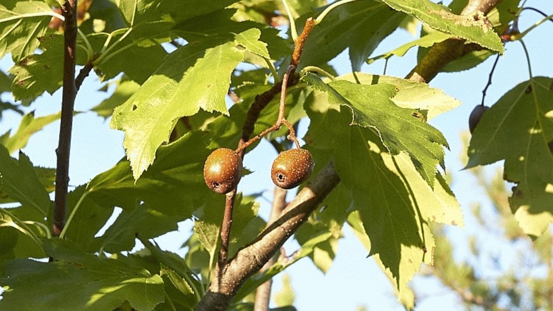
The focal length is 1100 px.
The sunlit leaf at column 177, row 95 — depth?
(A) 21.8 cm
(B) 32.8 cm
(B) 32.8 cm
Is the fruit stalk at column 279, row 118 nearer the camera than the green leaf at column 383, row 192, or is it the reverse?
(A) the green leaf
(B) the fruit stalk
(B) the fruit stalk
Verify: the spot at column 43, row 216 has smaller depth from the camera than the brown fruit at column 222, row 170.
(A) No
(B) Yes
(A) No
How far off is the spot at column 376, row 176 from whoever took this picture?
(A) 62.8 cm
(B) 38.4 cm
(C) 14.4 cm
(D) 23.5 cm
(B) 38.4 cm
